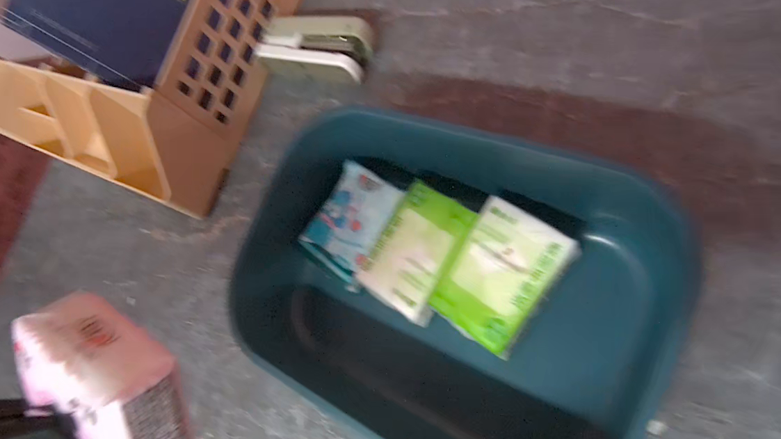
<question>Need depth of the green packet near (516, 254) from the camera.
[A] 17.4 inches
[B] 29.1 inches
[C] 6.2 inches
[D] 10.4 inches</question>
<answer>[D]</answer>
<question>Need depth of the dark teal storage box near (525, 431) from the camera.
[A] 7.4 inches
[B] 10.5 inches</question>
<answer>[B]</answer>
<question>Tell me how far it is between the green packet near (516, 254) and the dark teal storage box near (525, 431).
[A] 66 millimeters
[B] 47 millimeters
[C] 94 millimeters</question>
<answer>[C]</answer>
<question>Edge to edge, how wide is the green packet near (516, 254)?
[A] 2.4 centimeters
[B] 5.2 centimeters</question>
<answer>[B]</answer>
